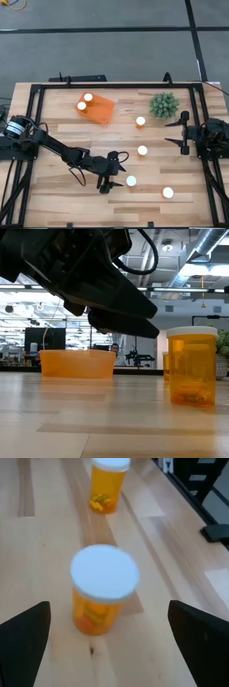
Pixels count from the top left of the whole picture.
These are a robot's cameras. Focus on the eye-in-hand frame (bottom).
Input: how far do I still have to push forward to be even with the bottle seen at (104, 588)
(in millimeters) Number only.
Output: 21
